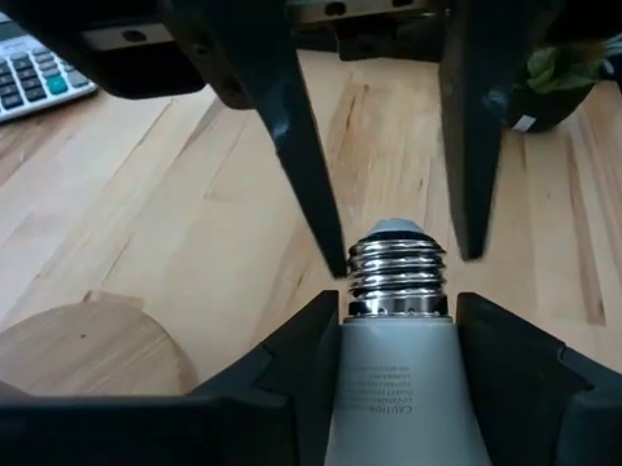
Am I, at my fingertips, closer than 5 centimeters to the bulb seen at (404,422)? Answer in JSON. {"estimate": true}
